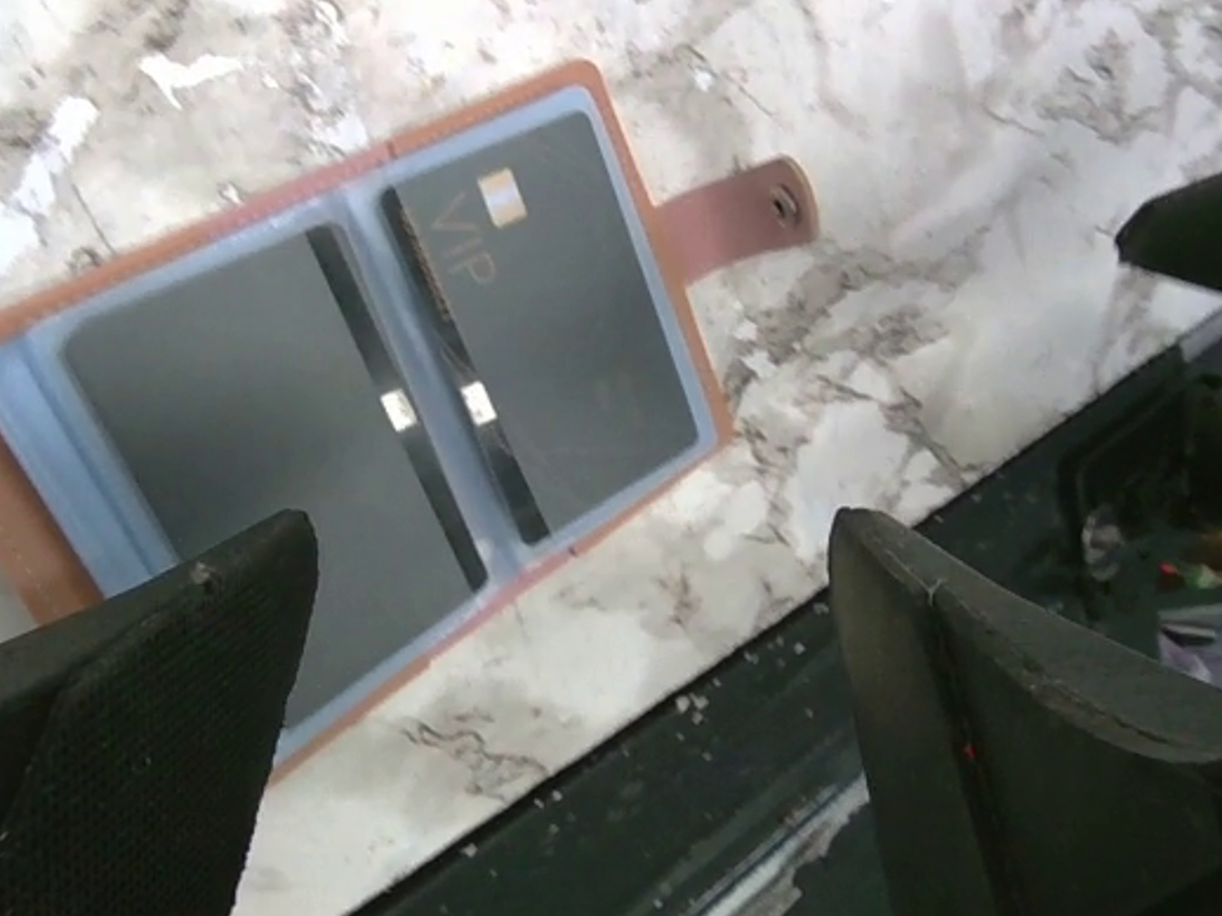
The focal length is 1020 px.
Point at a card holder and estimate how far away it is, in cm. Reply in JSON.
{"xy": [394, 356], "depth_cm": 20.9}
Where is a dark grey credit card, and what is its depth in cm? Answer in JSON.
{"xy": [512, 227], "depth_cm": 22.3}
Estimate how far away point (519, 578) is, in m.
0.234
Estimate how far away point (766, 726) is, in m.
0.299
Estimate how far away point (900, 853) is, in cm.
11.7
